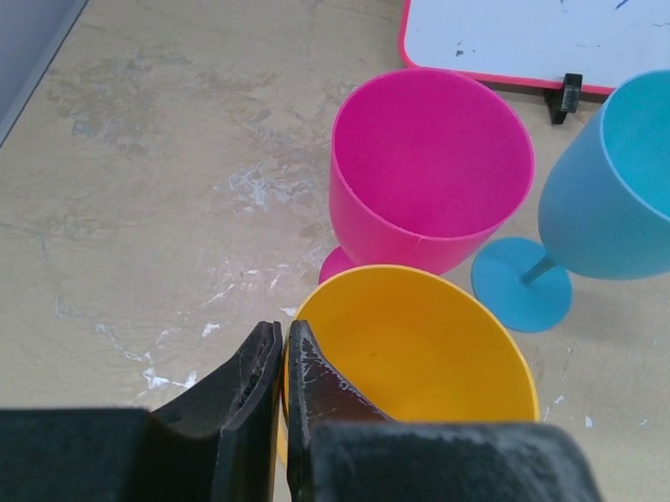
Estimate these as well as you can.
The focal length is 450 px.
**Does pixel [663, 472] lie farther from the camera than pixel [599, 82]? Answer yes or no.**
No

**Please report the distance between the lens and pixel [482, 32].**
About 38.0 centimeters

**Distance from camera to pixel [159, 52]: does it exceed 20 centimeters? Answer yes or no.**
Yes

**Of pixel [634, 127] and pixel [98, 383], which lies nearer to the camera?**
Pixel [634, 127]

